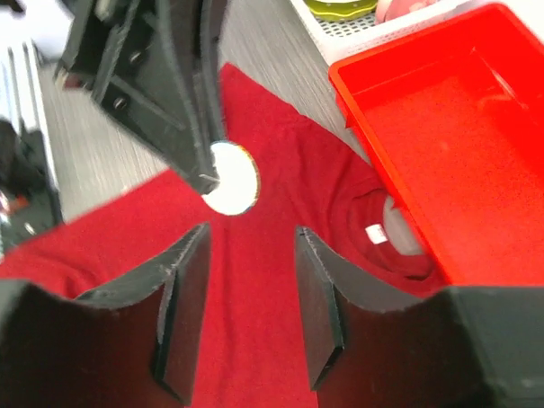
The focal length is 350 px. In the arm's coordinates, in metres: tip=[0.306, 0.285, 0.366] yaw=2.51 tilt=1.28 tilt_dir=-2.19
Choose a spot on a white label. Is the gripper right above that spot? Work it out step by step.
White label: at (375, 232)
Spot straight below the gripper: (265, 307)
Error right in the image ≈ 0.152 m
Error up in the image ≈ 0.099 m
Image right, in the arm's axes = (cos(yaw), sin(yaw)) = (cos(2.51), sin(2.51)) = (-0.807, 0.590)
Image up, in the arm's axes = (-sin(yaw), cos(yaw)) = (-0.590, -0.807)
Move = error right × image right + error up × image up = 0.152 × (-0.807, 0.590) + 0.099 × (-0.590, -0.807) = (-0.181, 0.010) m
Goal = tip + move = (0.306, 0.285) + (-0.181, 0.010) = (0.125, 0.295) m
Distance to move = √((-0.181)² + 0.010²) = 0.181 m
Lined up (within 0.02 m)? 0.181 ≥ 0.02, so no
